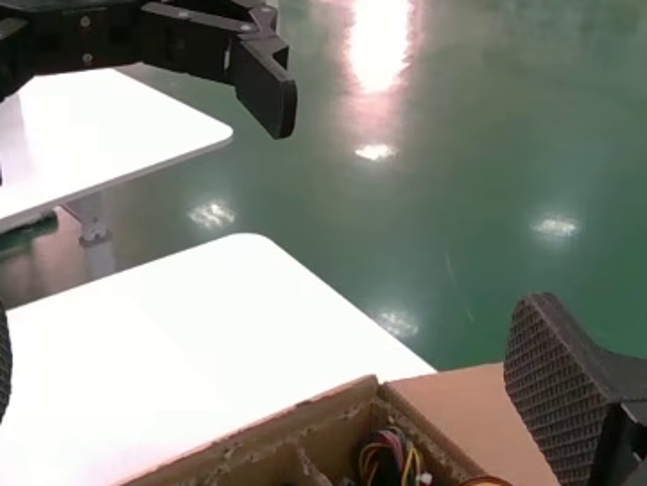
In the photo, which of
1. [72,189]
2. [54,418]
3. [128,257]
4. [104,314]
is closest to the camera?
[54,418]

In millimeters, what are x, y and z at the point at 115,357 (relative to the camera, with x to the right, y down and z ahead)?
(-258, 142, 936)

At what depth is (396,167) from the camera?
274.5cm

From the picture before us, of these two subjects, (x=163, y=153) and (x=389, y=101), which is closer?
(x=163, y=153)

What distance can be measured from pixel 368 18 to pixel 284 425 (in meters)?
3.919

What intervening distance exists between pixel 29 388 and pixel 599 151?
2.419m

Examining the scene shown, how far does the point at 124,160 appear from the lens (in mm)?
1413

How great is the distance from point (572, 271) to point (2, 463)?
178.5 cm

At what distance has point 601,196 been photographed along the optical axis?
102.60 inches

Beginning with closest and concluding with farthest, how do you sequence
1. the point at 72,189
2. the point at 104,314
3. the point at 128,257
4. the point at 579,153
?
the point at 104,314 < the point at 72,189 < the point at 128,257 < the point at 579,153

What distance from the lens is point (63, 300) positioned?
1.043 metres

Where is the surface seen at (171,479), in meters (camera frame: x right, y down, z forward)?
(-0.091, 0.141, 0.453)

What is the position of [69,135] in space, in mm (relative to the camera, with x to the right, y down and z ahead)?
(-506, -214, 1502)

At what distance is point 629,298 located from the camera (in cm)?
214.4

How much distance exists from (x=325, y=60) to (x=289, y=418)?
3316 millimetres

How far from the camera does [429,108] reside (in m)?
3.190

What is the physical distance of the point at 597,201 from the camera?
101.39 inches

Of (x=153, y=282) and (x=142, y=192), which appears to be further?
(x=142, y=192)

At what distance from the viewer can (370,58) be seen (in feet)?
12.044

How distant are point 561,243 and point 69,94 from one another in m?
1.447

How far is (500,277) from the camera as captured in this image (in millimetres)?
2211

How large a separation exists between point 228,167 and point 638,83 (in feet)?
5.846

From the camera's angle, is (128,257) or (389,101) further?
(389,101)
